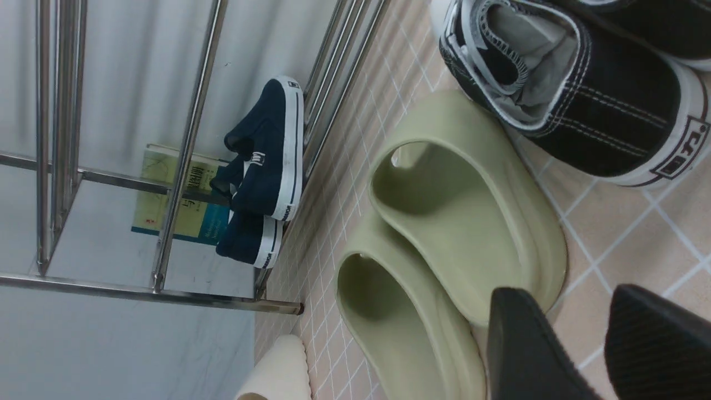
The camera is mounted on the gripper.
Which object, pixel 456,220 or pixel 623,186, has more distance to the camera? My answer is pixel 456,220.
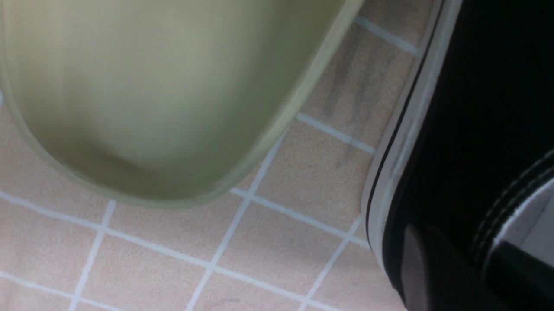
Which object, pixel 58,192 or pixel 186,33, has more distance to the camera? My answer is pixel 58,192.
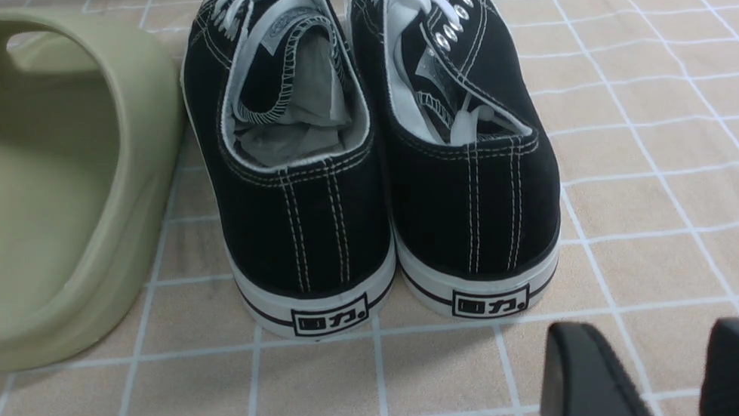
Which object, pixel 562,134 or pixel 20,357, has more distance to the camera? My answer is pixel 562,134.
